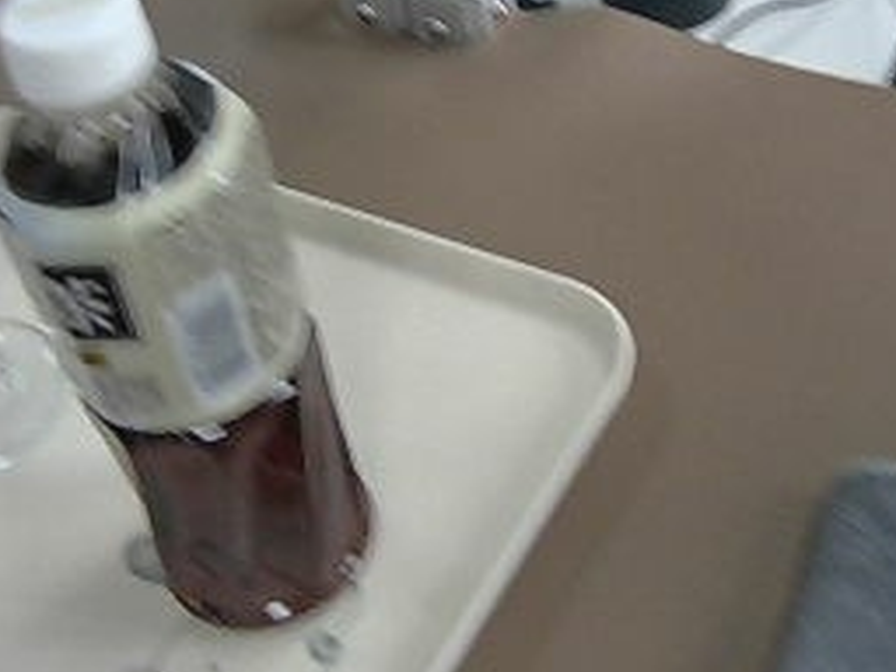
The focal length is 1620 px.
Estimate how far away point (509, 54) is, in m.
0.646
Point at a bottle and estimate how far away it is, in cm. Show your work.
Location: (134, 197)
Endpoints: (69, 335), (289, 244)
Size in the image = sqrt((289 - 69)^2 + (335 - 244)^2) = 238 px
Actual size ≈ 5.6 cm
Depth = focal length * actual size / size in the image = 1620 * 5.6 / 238 = 38.1 cm
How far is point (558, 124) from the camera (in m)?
0.613
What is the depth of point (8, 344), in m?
0.564
